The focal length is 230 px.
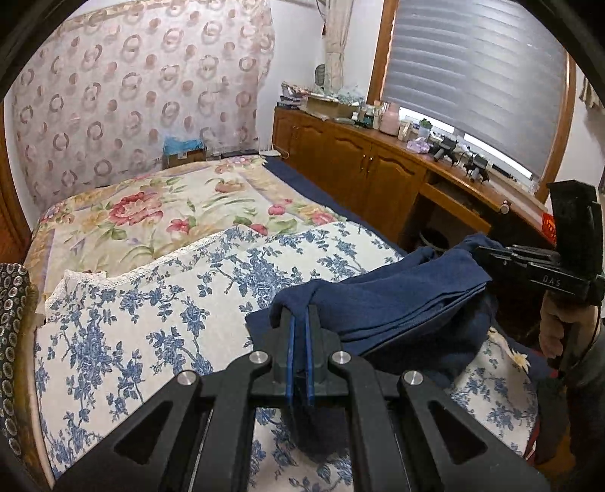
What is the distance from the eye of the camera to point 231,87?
148.4 cm

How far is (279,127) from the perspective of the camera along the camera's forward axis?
1.92 meters

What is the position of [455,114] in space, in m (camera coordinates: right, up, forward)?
(1.056, 0.933, 1.108)

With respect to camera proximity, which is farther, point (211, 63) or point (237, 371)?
point (211, 63)

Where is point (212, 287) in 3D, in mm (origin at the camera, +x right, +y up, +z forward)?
(-101, -41, 255)

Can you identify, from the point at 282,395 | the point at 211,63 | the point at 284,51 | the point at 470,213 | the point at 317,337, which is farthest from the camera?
the point at 284,51

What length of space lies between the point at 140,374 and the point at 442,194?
130.2cm

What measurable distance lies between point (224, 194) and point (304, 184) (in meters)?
0.40

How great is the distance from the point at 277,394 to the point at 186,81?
1996 mm

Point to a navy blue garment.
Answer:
[397, 299]

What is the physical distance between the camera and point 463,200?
987mm

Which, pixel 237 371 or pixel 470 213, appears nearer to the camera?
pixel 237 371

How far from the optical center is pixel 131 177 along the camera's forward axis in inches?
56.89

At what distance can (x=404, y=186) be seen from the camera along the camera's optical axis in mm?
1184

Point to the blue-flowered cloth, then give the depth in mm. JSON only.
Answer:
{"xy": [170, 322], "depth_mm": 209}

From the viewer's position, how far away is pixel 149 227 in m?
0.72

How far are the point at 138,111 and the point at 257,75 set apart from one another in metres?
1.00

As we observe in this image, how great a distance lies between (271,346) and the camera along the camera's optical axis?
0.292ft

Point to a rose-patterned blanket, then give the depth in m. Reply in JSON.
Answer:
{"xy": [170, 204], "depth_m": 0.852}

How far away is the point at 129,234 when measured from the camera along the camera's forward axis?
0.68 meters

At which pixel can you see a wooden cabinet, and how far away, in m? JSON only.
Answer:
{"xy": [359, 163], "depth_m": 1.378}
